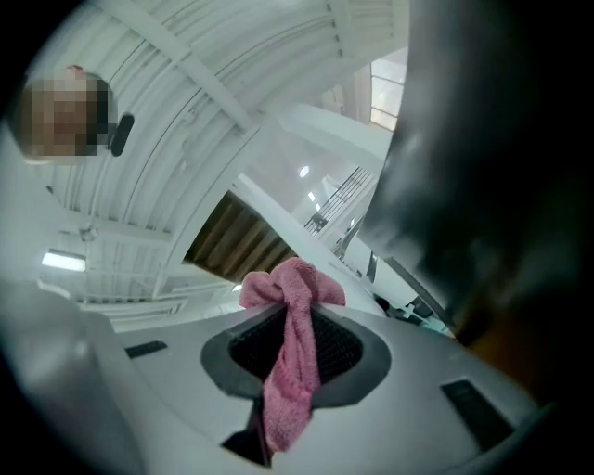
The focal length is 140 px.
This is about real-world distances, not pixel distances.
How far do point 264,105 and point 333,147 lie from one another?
1.080m

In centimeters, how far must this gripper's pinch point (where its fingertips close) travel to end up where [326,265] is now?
102.2

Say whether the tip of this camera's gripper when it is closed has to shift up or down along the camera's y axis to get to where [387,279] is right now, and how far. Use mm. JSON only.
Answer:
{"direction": "down", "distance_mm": 345}

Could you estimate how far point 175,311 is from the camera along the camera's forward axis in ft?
7.004

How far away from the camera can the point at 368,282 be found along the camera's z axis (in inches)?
47.21

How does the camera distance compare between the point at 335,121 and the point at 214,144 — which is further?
the point at 214,144

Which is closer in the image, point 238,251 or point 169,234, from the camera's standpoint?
point 169,234

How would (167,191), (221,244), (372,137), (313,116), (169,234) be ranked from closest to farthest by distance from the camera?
(372,137), (313,116), (167,191), (169,234), (221,244)

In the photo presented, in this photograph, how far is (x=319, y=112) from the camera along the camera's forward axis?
3.326ft

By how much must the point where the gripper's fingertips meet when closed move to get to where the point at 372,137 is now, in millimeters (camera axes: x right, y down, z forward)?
(568, -741, 698)

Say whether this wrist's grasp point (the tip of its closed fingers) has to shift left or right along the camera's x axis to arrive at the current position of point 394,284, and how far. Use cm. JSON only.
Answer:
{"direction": "right", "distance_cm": 87.7}

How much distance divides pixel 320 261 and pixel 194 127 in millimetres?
1779

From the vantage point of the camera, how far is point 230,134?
1.359 meters

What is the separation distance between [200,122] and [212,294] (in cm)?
336.1

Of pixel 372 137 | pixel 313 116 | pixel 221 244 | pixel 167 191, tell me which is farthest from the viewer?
pixel 221 244

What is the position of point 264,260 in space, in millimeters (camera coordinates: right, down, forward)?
(-546, 479, 2502)

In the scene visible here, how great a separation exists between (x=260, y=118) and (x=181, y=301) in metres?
3.310

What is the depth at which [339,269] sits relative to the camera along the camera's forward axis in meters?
1.159

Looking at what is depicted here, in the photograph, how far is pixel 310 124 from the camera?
40.61 inches

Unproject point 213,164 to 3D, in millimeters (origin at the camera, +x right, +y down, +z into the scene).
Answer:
(-923, -803, 1392)

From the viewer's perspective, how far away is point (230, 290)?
3405 millimetres

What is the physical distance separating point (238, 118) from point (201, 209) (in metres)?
1.094

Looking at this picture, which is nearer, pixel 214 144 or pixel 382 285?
pixel 382 285

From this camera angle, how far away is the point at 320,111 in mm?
1013

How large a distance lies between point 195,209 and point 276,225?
1.032m

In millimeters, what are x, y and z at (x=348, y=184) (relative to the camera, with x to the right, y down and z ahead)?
(2739, -2511, 6542)

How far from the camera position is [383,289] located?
109.1 cm
